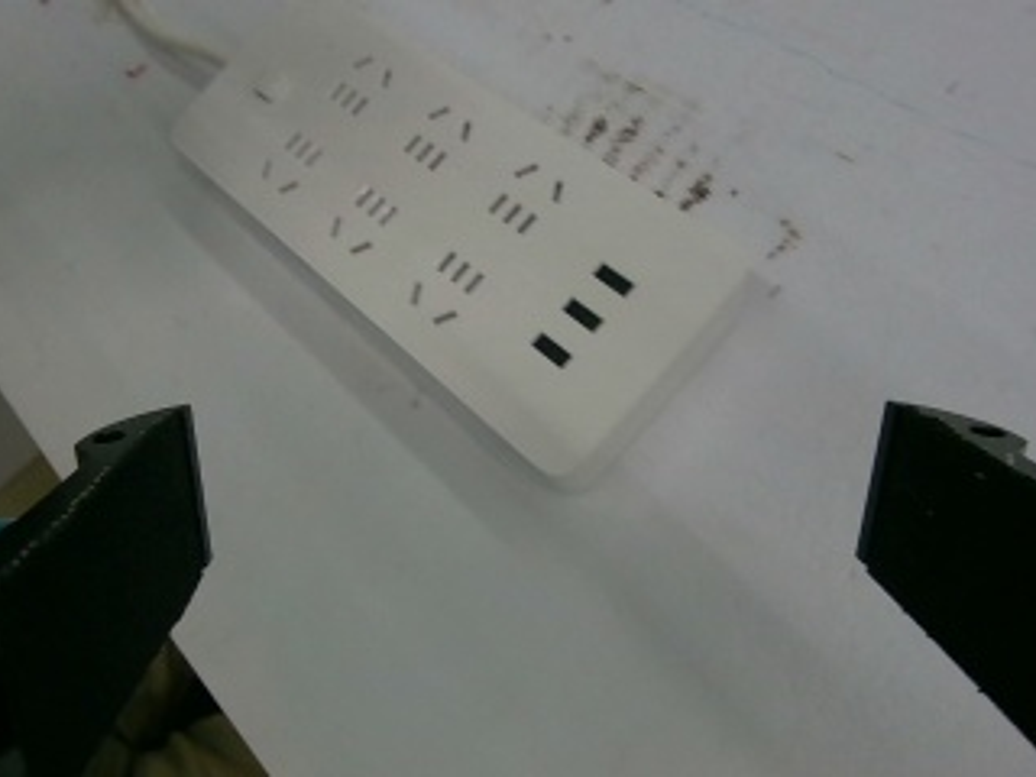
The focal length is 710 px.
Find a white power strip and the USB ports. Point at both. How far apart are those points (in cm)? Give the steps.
White power strip: pixel (461, 237), depth ≈ 22.8 cm
USB ports: pixel (581, 315), depth ≈ 20.9 cm
Gap in the image plane ≈ 4.5 cm
Depth gap = 22.8 − 20.9 = 1.9 cm
Distance = √(gap in the image plane² + depth gap²) = √(4.5² + 1.9²) = 4.9 cm
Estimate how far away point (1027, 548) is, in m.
0.071
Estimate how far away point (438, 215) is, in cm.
23.3
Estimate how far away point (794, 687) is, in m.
0.190
